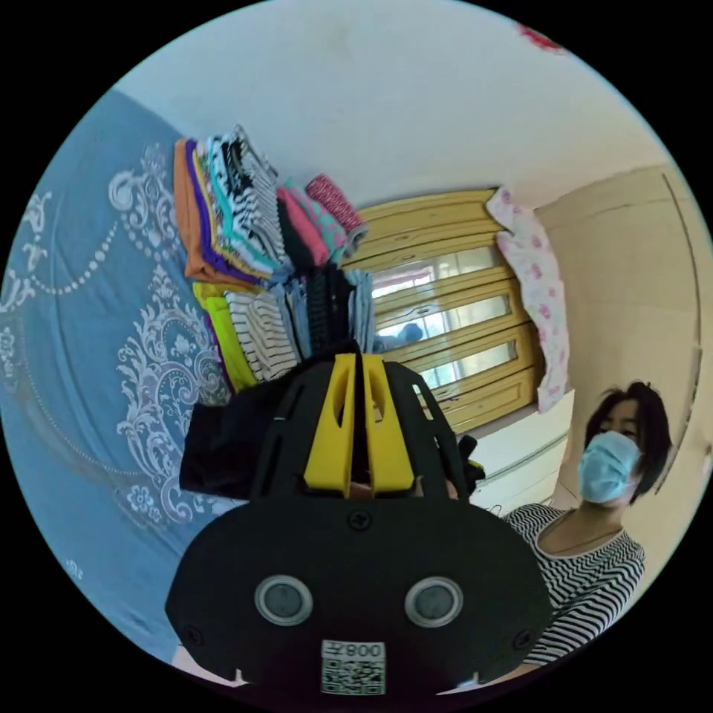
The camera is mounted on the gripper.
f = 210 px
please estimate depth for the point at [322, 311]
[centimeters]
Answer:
approximately 111.5 centimeters
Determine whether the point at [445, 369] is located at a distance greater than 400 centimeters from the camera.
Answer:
no
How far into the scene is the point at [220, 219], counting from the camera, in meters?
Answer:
approximately 0.447 meters
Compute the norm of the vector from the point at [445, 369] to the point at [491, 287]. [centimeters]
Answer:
approximately 94.6 centimeters
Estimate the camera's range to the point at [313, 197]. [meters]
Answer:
approximately 1.021 meters
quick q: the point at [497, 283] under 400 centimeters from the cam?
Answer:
yes
